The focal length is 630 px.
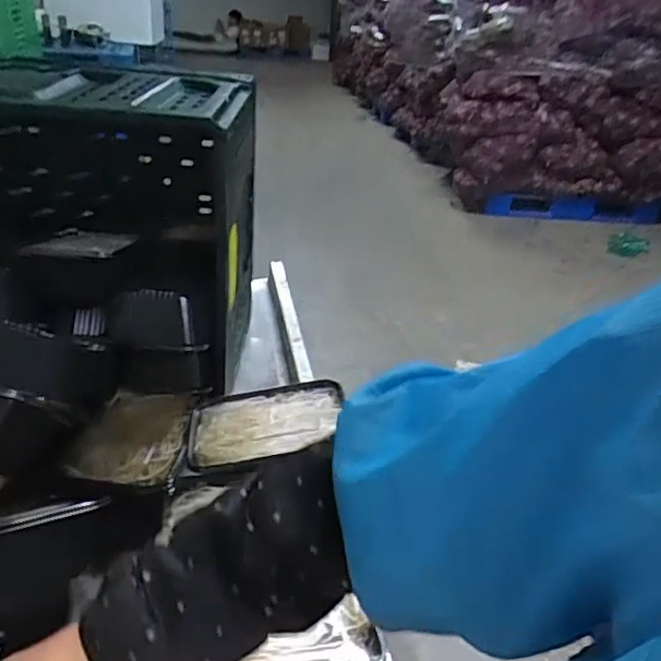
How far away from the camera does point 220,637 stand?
403 millimetres

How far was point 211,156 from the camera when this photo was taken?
101.3cm

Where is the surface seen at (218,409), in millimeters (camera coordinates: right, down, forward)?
(-138, 97, 775)

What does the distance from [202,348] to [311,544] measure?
416mm

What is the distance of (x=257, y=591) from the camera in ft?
1.318

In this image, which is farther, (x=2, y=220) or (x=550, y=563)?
(x=2, y=220)

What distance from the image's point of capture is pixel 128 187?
3.488ft

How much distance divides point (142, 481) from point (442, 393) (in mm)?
452

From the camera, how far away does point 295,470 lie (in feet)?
1.383

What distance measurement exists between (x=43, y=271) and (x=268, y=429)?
0.350 m

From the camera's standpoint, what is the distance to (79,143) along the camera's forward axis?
1007mm

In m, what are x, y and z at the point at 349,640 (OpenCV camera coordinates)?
(0.016, 0.265, 0.536)

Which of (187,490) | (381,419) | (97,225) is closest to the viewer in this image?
(381,419)

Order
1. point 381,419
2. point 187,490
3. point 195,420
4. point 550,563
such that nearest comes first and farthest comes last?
point 550,563 < point 381,419 < point 187,490 < point 195,420

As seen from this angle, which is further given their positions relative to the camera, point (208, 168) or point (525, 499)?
point (208, 168)

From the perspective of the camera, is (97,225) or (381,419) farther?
(97,225)

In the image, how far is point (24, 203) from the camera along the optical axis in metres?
1.072

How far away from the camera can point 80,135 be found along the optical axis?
996 mm

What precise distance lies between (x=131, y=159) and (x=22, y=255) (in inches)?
11.99

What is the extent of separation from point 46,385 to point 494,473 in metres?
0.655

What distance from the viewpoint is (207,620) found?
398mm

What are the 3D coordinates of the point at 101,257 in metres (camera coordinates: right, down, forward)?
(-0.293, -0.093, 0.807)

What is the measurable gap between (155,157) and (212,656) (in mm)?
809
